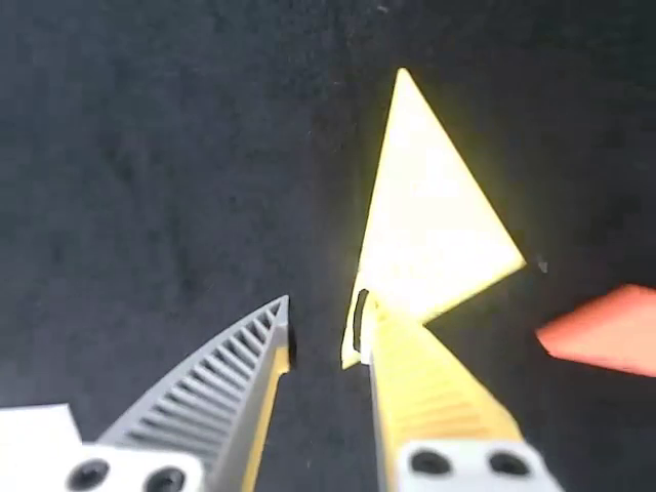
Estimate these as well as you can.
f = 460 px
[request] What depth would a depth sensor at the camera report for the point at (586, 139) (centimetres)? Round it.
[reply] 14
[request] Need depth of the point at (394, 124) from the camera. I need it in centimetres. Round it.
[reply] 15
[request] If you stretched a string from the point at (126, 201) straight to the point at (394, 124), how long would it be (centimetres)? Round it.
[reply] 9
[request] Measure the point at (228, 135) to the point at (586, 139), straight line. I need it in centimetres. Round it.
[reply] 11
